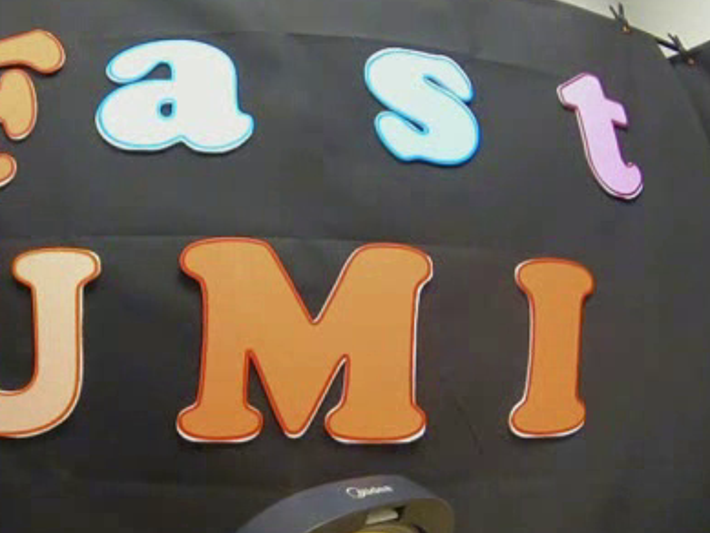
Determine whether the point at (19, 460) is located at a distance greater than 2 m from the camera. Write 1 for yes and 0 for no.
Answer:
0
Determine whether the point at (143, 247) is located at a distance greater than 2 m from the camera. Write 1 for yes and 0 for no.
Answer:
0
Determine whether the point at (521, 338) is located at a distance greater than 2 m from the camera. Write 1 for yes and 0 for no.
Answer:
0
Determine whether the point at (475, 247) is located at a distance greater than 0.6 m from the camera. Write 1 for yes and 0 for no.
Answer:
1
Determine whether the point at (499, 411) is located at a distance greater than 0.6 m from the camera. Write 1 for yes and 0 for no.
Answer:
1
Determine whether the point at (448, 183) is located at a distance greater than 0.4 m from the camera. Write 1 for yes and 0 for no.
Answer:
1
